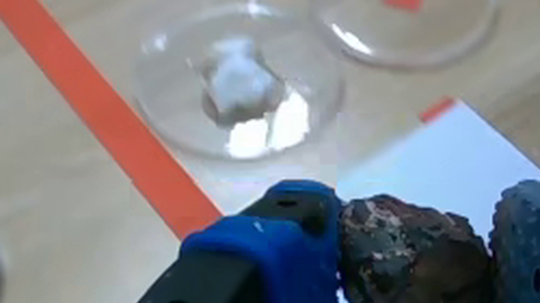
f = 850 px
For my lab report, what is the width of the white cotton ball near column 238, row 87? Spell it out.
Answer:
Three centimetres.
